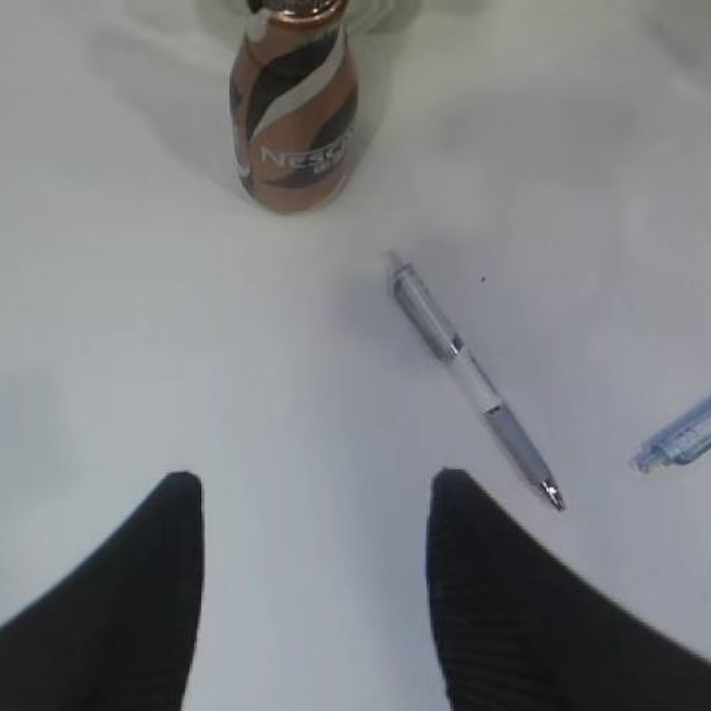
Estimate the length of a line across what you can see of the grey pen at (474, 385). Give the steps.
Actual size ≈ 14.5 cm
Endpoints: (390, 263), (561, 510)
Size in pixels = √((561 - 390)² + (510 - 263)²) = 300 px
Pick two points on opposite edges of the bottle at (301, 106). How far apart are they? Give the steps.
Actual size ≈ 5.3 cm
Endpoints: (231, 106), (356, 106)
Size in pixels = 356 - 231 = 125 px
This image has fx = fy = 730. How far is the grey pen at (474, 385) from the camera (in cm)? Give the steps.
Depth = focal length × actual size / size in pixels = 730 × 14.5 / 300 = 35.3 cm
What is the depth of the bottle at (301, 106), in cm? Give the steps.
Depth = focal length × actual size / size in pixels = 730 × 5.3 / 125 = 31.0 cm
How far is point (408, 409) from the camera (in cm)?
35.7
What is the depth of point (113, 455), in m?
0.347
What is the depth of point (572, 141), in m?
0.401
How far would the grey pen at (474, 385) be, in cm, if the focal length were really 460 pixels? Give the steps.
Depth = focal length × actual size / size in pixels = 460 × 14.5 / 300 = 22.2 cm
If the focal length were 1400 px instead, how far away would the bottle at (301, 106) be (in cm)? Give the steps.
Depth = focal length × actual size / size in pixels = 1400 × 5.3 / 125 = 59.4 cm
